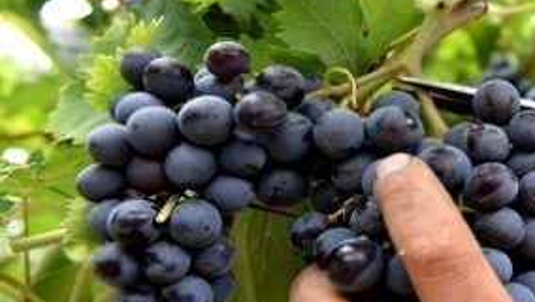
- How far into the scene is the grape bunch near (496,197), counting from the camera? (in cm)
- 52.3 cm.
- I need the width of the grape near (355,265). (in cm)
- 1.7 cm.
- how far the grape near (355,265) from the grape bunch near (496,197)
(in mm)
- 56 mm.
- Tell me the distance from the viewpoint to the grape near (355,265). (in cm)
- 50.6 cm.
